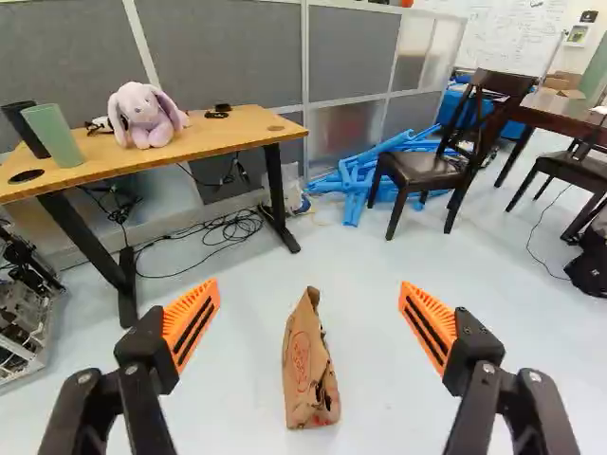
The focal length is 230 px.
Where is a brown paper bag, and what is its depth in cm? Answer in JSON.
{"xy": [313, 405], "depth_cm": 58.3}
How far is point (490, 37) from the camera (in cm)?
305.2
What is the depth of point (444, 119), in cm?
260.2
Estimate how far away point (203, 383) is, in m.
0.861
